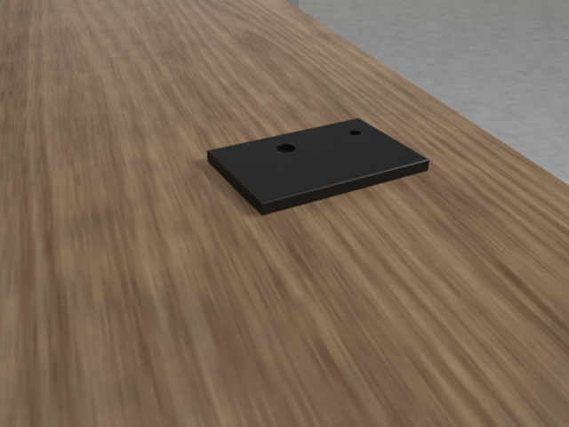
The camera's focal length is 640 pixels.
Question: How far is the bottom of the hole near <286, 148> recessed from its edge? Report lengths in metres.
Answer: 0.005 m

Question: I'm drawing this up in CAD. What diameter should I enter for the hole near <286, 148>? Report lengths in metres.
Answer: 0.014 m

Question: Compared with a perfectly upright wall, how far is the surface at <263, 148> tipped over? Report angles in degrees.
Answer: 90°

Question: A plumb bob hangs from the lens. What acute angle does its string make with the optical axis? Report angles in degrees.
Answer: 59°

